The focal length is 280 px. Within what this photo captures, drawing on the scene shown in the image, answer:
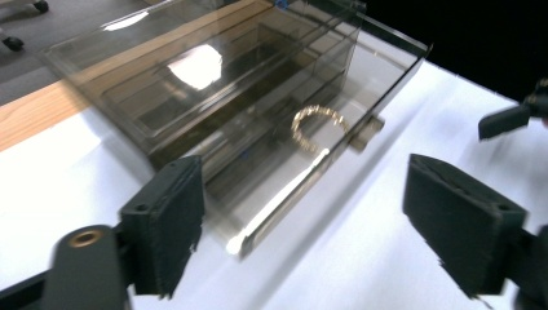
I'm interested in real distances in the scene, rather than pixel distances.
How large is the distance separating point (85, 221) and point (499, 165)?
0.396 m

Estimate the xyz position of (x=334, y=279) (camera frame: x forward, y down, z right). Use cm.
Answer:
(21.3, 9.6, 4.7)

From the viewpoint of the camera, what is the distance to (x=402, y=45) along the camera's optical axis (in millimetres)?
256

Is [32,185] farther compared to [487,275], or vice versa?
[32,185]

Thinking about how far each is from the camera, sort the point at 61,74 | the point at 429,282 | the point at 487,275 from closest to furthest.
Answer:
1. the point at 487,275
2. the point at 61,74
3. the point at 429,282

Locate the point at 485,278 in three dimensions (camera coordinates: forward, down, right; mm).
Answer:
(63, 28, 49)

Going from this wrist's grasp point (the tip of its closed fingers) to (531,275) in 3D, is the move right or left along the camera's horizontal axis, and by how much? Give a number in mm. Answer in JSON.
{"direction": "right", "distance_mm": 43}

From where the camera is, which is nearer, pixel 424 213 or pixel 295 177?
pixel 424 213

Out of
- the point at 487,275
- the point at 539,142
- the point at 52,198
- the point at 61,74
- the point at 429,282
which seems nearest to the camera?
the point at 487,275

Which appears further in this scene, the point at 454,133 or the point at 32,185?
the point at 454,133

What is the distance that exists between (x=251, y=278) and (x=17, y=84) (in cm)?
162.1

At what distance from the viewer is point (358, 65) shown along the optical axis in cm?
30.2

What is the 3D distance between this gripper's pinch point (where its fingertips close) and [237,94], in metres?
0.090

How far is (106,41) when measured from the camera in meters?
0.219

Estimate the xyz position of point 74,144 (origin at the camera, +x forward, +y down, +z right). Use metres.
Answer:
(0.273, -0.010, -0.195)

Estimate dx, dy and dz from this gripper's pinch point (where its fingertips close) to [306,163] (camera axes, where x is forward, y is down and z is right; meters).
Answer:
(0.165, 0.002, 0.023)

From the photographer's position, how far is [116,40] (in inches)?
8.84

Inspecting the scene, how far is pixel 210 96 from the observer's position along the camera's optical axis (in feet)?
0.594

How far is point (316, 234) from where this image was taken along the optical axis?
0.767 ft

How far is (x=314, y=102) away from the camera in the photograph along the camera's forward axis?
0.962 ft

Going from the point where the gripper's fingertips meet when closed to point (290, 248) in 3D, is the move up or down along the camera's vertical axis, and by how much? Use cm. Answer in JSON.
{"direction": "down", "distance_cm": 6.9}

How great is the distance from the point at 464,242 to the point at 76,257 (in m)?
0.087

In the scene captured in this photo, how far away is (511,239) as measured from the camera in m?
0.061

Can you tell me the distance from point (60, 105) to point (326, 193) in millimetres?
321

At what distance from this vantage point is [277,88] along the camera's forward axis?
216 millimetres

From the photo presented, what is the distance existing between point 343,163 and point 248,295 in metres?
0.149

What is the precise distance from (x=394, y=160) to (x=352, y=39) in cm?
12.9
